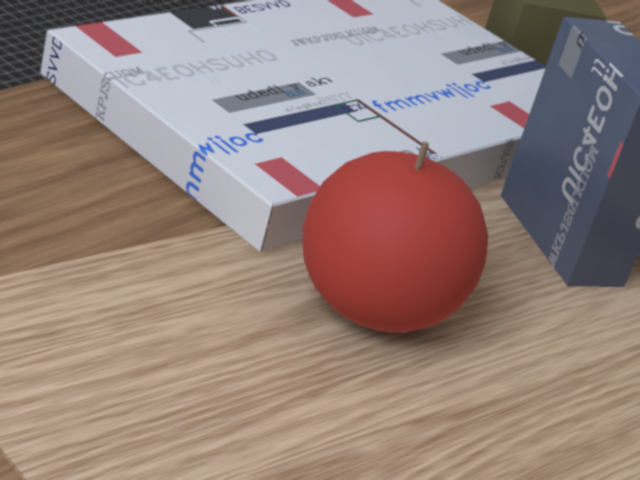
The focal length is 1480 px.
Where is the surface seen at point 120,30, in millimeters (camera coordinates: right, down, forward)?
(-86, -91, 642)

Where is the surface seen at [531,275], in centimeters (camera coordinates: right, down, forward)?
(8.5, 1.4, 59.4)

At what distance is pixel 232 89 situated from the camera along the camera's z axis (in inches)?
24.42

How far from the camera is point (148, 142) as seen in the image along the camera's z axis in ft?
1.946

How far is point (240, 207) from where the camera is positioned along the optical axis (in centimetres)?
56.1

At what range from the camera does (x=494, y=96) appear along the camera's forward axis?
678 mm

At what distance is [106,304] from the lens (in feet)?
1.668

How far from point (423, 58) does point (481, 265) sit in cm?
20.0

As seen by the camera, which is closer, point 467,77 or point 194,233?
point 194,233

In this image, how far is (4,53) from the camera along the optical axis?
198.5 centimetres

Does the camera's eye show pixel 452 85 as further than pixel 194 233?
Yes

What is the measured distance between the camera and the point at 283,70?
2.124 feet

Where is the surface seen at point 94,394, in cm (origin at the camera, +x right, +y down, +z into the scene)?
(-7.1, 4.9, 46.7)

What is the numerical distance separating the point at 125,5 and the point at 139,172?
166.1 centimetres

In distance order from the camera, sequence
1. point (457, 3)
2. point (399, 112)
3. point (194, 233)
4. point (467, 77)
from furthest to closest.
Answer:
1. point (457, 3)
2. point (467, 77)
3. point (399, 112)
4. point (194, 233)

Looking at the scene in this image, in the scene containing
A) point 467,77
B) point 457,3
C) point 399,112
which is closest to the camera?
point 399,112

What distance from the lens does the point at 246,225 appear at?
561 millimetres

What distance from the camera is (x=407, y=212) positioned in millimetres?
499

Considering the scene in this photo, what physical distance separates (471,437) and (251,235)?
121 millimetres

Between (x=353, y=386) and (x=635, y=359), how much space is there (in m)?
0.122

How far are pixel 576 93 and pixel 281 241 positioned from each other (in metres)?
0.133

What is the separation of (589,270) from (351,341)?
119mm
